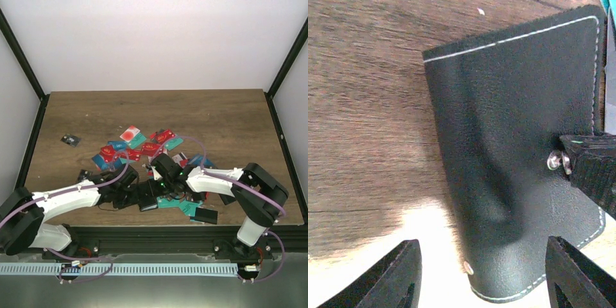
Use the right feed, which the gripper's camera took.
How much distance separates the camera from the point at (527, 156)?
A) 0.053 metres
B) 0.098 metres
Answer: B) 0.098 metres
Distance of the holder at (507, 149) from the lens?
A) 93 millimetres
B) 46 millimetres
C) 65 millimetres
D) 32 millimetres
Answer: A) 93 millimetres
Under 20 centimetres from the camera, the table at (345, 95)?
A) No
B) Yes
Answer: B) Yes
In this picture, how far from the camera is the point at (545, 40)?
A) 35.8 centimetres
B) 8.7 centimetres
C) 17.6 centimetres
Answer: B) 8.7 centimetres
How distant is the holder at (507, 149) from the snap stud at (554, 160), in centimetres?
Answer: 2.4 centimetres
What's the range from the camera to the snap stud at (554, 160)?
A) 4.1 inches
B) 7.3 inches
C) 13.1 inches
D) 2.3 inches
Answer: A) 4.1 inches
